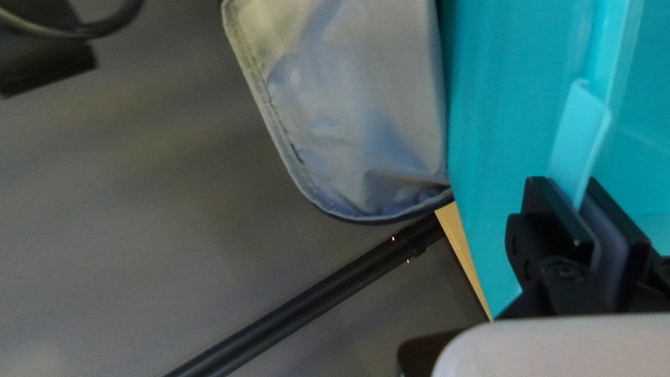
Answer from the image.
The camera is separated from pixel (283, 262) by 72.3 centimeters.
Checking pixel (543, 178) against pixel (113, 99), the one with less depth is pixel (543, 178).
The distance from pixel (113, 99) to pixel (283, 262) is 33.8 centimeters.
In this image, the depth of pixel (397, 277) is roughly 76.6 centimeters.
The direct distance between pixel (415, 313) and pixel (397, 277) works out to 6.4 centimeters.
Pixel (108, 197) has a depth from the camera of 67.4 centimeters.
